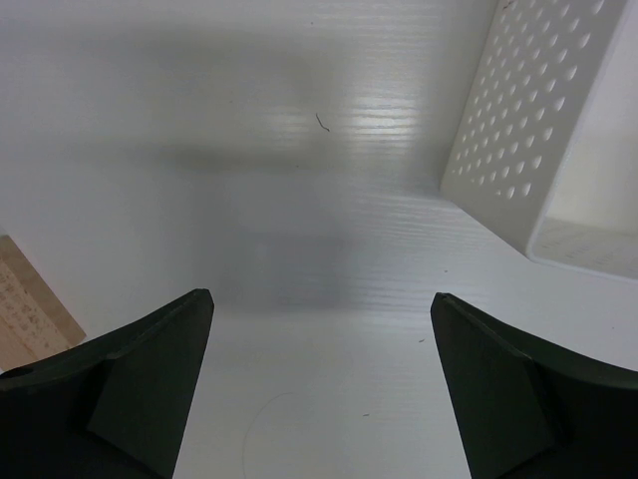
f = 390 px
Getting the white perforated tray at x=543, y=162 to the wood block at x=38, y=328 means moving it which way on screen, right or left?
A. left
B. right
A
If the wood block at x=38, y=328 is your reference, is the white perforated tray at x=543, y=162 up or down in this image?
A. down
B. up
B
